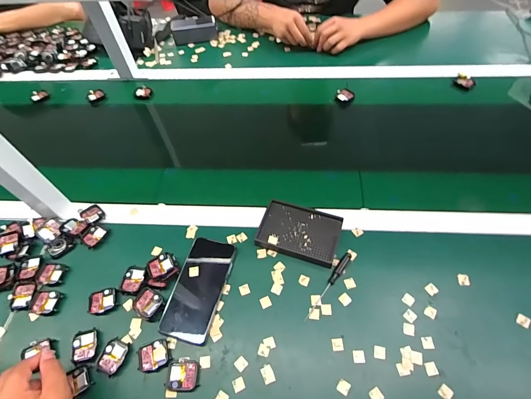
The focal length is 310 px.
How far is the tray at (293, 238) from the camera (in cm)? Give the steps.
Edge pixels: (260, 221), (337, 243)
True size ≈ 14.0 cm
Apparent size = √((337 − 260)² + (243 − 221)²) = 80 px
Distance from the camera = focal length × true size ÷ apparent size = 310 × 14.0 ÷ 80 = 54.2 cm
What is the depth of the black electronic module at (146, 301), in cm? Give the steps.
Edge pixels: (157, 291), (138, 314)
True size ≈ 4.8 cm
Apparent size = √((157 − 138)² + (314 − 291)²) = 30 px
Distance from the camera = focal length × true size ÷ apparent size = 310 × 4.8 ÷ 30 = 49.6 cm
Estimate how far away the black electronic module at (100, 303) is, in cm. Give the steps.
Edge pixels: (88, 301), (116, 301)
True size ≈ 4.6 cm
Apparent size = 116 − 88 = 28 px
Distance from the camera = focal length × true size ÷ apparent size = 310 × 4.6 ÷ 28 = 50.9 cm
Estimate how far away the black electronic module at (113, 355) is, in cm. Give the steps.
Edge pixels: (122, 341), (104, 373)
True size ≈ 5.5 cm
Apparent size = √((122 − 104)² + (373 − 341)²) = 37 px
Distance from the camera = focal length × true size ÷ apparent size = 310 × 5.5 ÷ 37 = 46.1 cm
